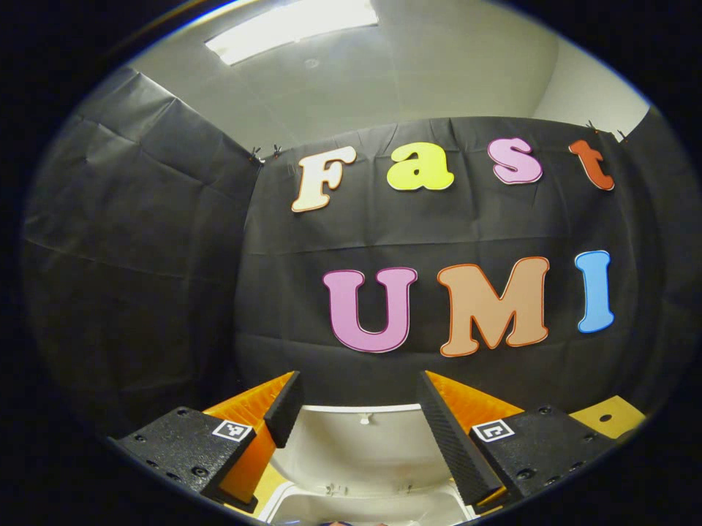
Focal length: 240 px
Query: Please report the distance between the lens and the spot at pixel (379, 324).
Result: I'd say 67.3 cm.
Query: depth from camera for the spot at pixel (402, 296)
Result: Roughly 65.1 cm from the viewpoint.
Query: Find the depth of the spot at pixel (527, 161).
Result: The depth is 53.2 cm.
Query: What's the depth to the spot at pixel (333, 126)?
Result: 149.6 cm.
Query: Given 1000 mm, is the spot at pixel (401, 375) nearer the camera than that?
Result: yep
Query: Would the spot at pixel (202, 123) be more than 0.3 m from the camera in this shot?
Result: yep
